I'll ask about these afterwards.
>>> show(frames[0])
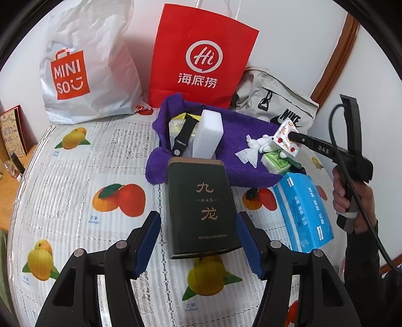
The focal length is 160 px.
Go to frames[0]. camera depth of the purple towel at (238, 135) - 0.37 metres.
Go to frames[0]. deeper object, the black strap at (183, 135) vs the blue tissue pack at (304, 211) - The black strap.
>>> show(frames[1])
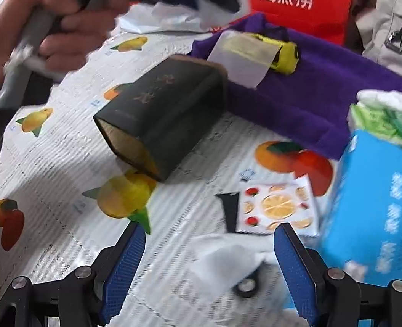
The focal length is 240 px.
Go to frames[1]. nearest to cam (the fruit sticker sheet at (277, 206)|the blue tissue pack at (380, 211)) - The blue tissue pack.
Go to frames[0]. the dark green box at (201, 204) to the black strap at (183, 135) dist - 0.16 metres.
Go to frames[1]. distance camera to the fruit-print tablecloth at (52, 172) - 0.25 metres.
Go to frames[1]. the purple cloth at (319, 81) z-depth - 0.29 metres.
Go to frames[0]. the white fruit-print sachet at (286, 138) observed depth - 0.27 metres.
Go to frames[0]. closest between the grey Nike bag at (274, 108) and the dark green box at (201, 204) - The dark green box.
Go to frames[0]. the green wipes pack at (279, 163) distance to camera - 0.30 metres.
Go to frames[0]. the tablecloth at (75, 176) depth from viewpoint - 0.20 metres.
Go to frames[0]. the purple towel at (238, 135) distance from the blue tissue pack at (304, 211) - 0.24 metres.
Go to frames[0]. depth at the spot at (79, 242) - 0.15 metres.
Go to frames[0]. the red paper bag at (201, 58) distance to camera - 0.28 metres.
